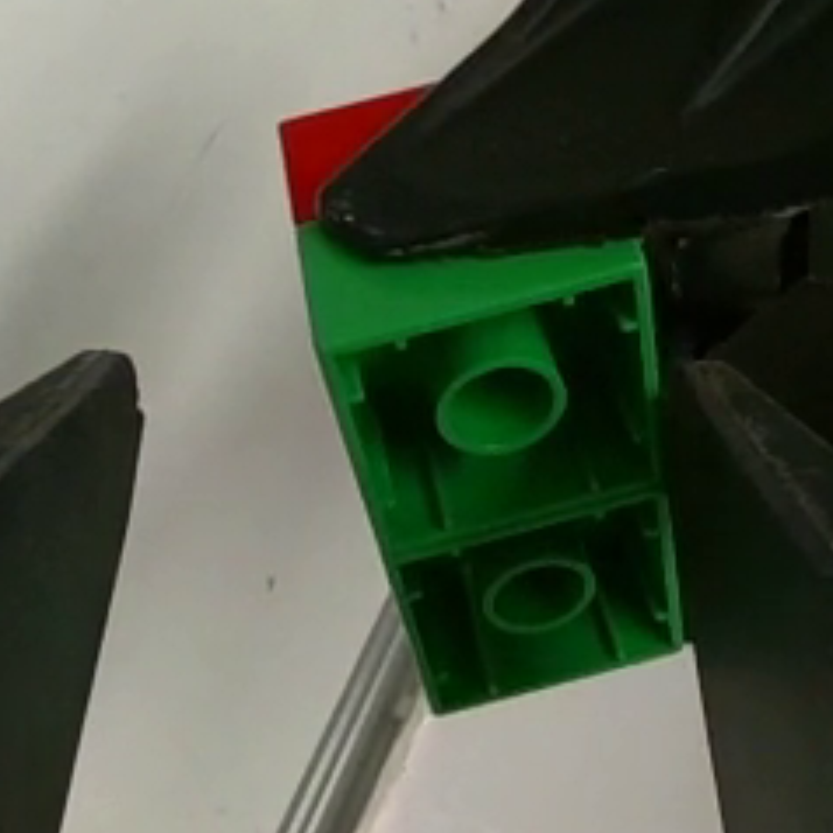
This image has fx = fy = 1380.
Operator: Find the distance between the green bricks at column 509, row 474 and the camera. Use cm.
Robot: 14.8 cm
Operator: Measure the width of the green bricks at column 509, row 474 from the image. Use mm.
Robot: 32 mm
